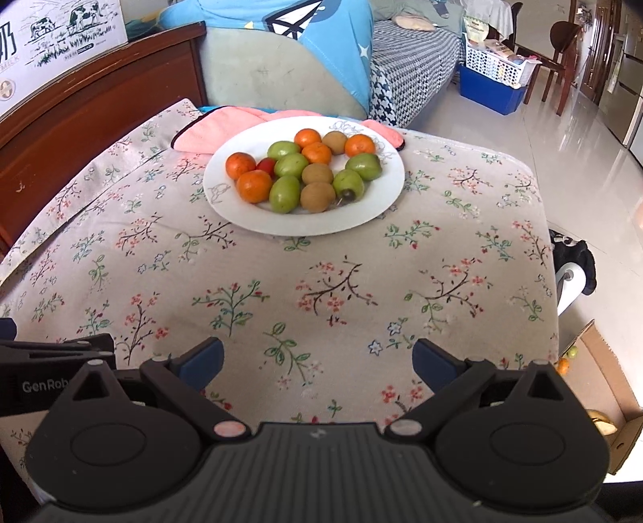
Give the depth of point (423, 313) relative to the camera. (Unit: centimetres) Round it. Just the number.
20

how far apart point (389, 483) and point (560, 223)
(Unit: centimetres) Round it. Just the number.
105

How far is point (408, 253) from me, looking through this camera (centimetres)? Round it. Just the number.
23

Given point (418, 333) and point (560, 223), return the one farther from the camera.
point (560, 223)

